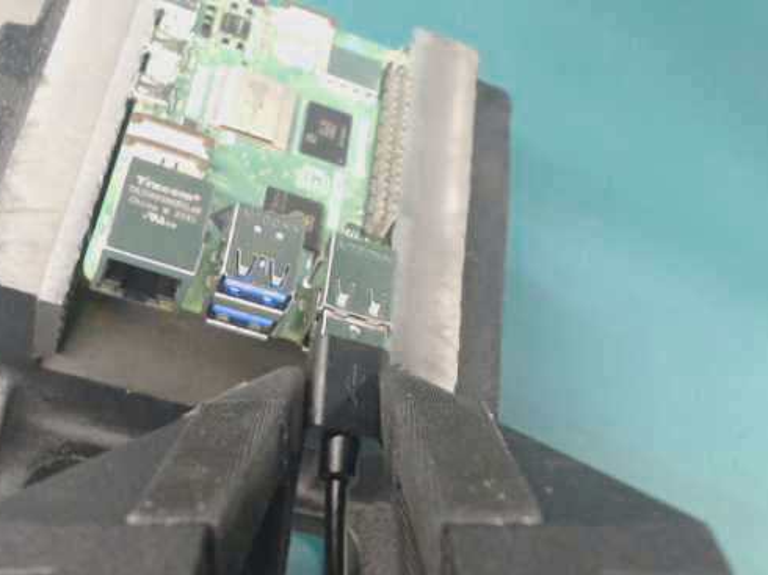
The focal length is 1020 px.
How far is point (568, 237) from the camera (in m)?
0.333
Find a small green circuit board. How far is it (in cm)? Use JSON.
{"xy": [229, 94], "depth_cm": 22.1}
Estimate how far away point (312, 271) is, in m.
0.202
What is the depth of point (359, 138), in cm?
23.0
